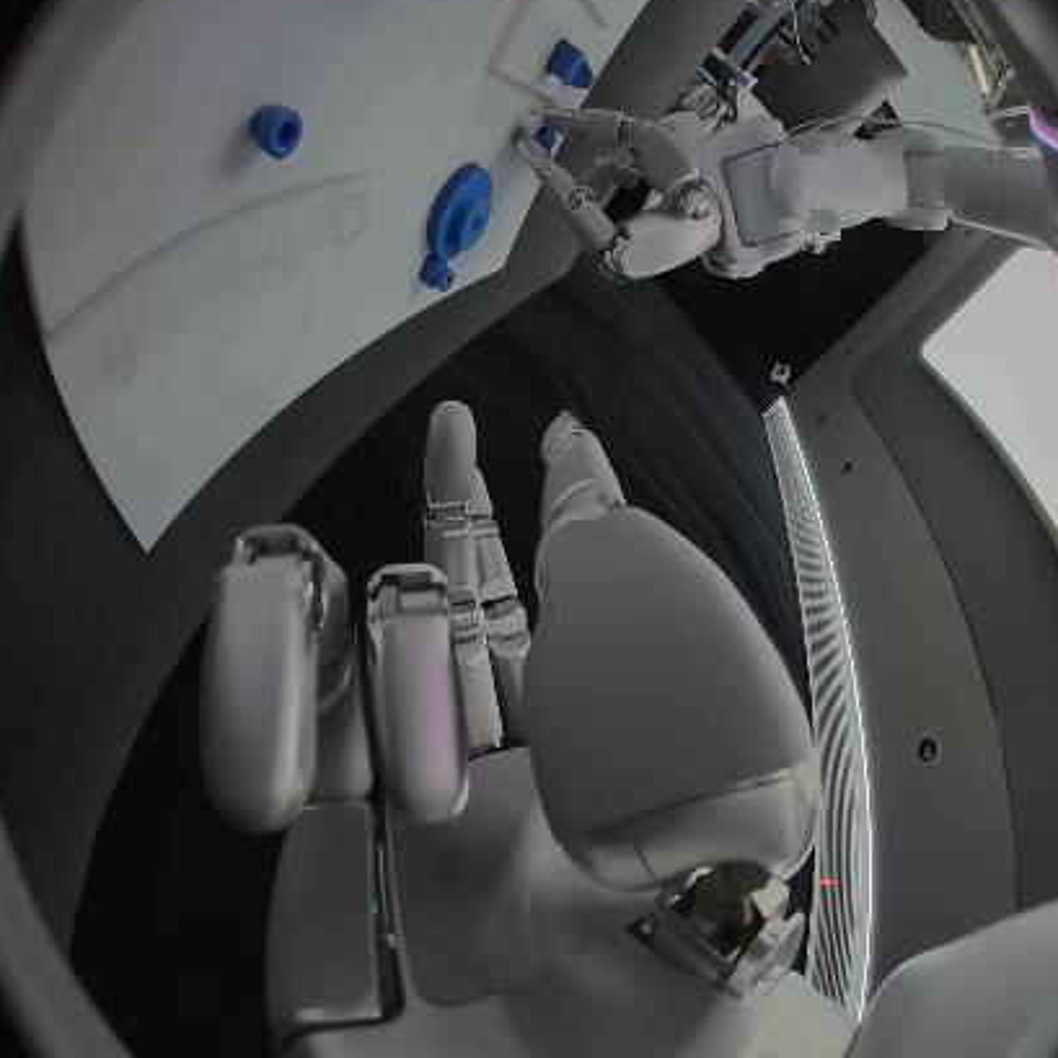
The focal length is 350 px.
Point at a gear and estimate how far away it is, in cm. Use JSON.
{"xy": [456, 208], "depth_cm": 18.9}
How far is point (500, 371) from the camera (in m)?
0.821
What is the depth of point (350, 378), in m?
0.240
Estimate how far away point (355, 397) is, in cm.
26.2
